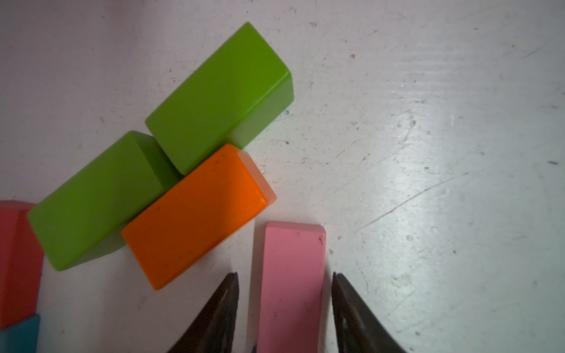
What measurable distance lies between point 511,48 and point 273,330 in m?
0.173

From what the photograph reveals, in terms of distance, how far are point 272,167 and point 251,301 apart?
69 millimetres

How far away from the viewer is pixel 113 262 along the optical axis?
114 mm

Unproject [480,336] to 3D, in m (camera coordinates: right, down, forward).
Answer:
(0.095, 0.074, 0.095)

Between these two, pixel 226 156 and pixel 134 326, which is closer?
pixel 226 156

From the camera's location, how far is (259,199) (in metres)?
0.079

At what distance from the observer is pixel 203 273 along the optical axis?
0.109 meters

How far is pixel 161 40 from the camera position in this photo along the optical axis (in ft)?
0.381

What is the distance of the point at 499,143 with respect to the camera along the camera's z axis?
0.097 m

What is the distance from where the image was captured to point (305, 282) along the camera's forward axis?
9.0 centimetres

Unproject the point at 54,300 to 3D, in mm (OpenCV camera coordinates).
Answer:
(-135, 71, 117)

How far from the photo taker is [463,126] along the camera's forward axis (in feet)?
0.326

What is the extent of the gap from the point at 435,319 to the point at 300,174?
9.5cm

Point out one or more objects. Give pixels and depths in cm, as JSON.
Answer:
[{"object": "pink block", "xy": [292, 253], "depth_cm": 9.1}, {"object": "orange block", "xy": [195, 213], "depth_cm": 8.1}]

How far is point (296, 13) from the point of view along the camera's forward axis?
109 millimetres

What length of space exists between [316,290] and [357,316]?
0.024 m

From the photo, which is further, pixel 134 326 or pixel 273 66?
pixel 134 326

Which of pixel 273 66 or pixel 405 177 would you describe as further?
pixel 405 177
